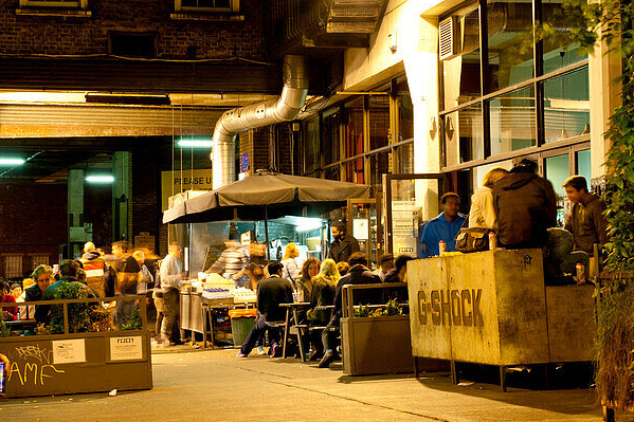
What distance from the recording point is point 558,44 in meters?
6.71

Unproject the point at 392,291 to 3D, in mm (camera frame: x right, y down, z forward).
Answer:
(887, 955, 13170)

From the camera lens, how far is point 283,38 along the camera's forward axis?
70.4ft

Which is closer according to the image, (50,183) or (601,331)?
(601,331)

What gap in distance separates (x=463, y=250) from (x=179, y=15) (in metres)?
13.6

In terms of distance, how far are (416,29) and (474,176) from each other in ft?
8.76

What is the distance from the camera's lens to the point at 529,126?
14.8m

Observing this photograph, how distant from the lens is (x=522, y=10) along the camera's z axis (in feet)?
49.5

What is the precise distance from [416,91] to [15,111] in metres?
11.3

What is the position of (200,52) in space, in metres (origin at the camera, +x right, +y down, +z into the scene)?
(-2.38, -3.25, 22.20)

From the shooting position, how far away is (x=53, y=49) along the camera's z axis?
21.3 meters

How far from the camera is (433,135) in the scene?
17.4 meters

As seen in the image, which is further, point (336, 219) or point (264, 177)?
point (336, 219)

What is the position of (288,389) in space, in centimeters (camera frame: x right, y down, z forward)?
(-28, 173, 1066)

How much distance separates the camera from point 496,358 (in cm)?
927

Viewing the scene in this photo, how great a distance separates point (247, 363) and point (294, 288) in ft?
7.99

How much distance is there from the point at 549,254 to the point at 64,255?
123 feet

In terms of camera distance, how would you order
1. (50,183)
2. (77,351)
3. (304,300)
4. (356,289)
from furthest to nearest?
(50,183), (304,300), (356,289), (77,351)

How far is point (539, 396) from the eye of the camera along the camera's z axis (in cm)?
951

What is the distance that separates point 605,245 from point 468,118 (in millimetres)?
9655

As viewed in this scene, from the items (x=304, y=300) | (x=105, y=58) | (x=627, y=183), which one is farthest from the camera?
(x=105, y=58)

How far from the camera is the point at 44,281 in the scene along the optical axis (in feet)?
47.1

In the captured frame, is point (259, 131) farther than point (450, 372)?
Yes
